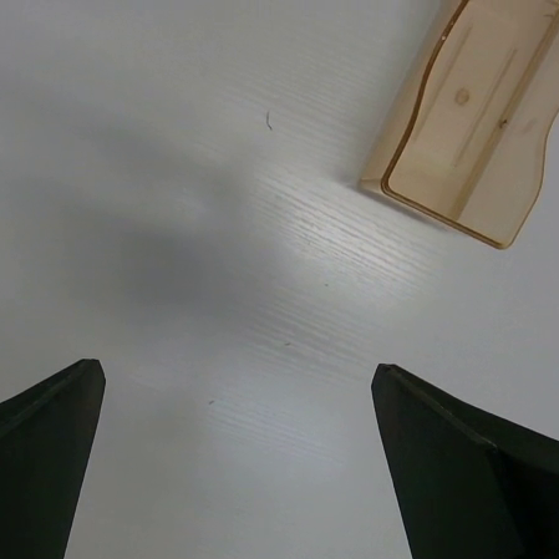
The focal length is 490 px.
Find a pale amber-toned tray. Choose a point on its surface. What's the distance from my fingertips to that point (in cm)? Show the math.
Where the fingertips would meet: pixel (234, 376), depth ≈ 14.9 cm
Pale amber-toned tray: pixel (460, 150), depth ≈ 31.0 cm
Ahead = object depth - fingertip depth = 31.0 - 14.9 = 16.1 cm
Right of the fingertips ≈ 14.1 cm
Down from the fingertips ≈ -12.0 cm
Straight-line distance = √(ahead² + right² + down²) = √(16.1² + 14.1² + (-12.0)²) = 24.5 cm
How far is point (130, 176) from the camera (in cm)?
30.8
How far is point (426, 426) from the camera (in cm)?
10.6
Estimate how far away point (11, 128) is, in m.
0.300
